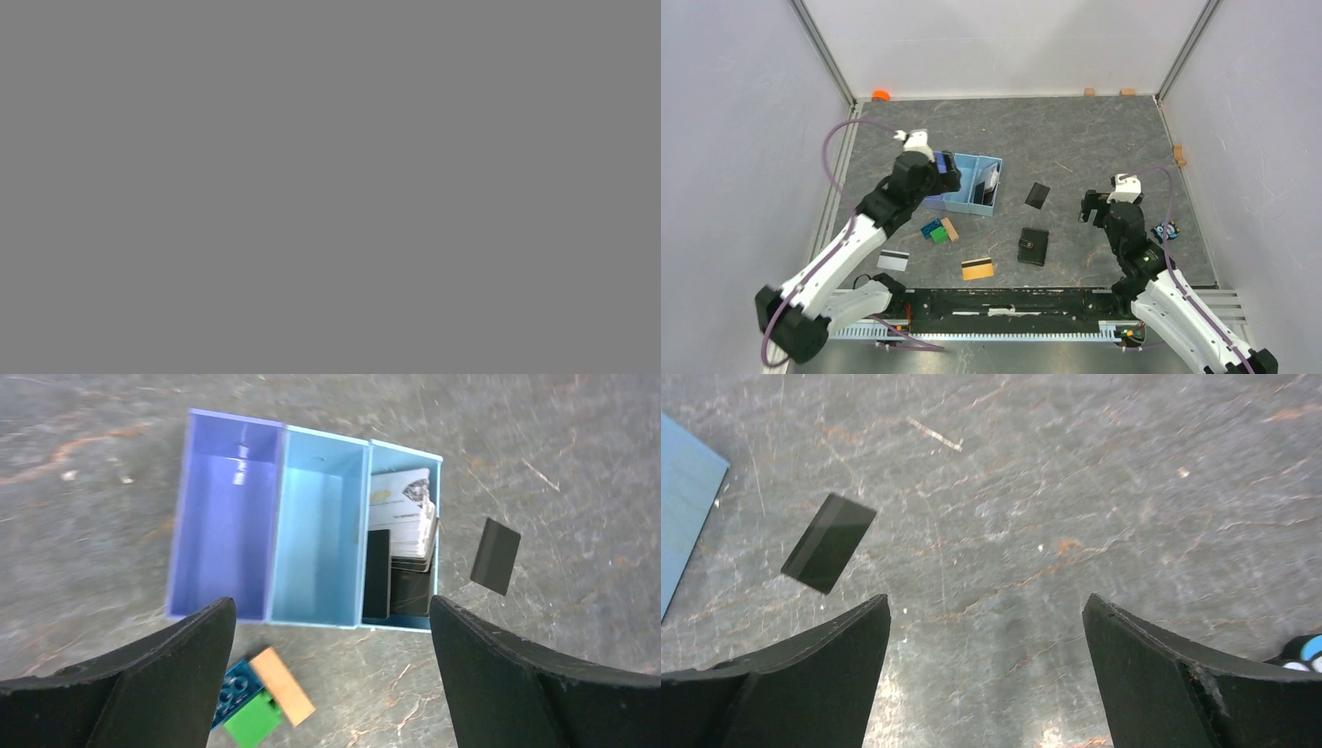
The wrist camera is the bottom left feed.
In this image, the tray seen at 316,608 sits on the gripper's left.
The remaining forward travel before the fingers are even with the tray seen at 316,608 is 103 millimeters.
